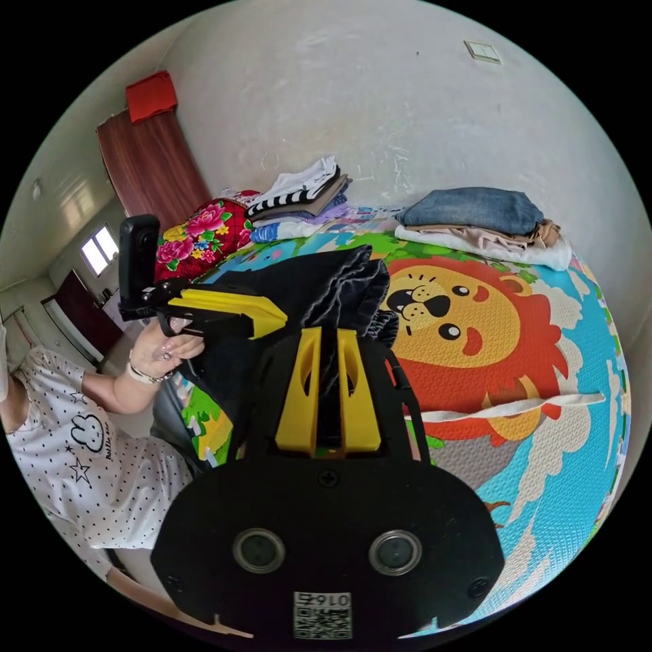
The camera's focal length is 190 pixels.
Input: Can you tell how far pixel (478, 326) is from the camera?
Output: It's roughly 21.3 cm from the lens.
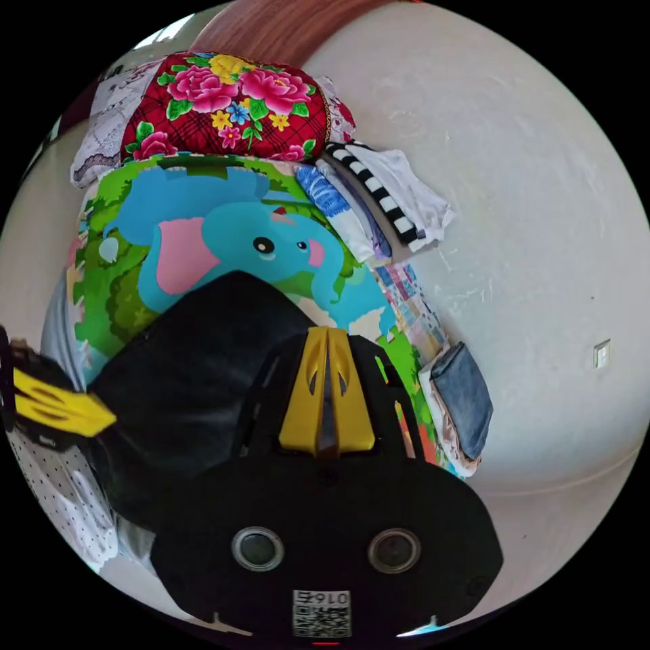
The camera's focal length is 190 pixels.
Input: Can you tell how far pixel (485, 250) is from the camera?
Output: It's roughly 48.0 cm from the lens.
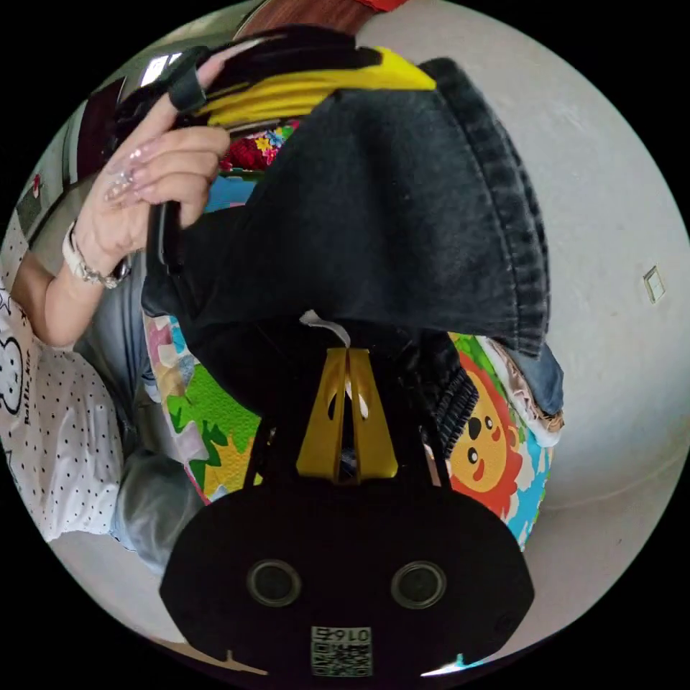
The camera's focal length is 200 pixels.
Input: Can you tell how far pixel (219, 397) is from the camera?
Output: It's roughly 19.6 cm from the lens.
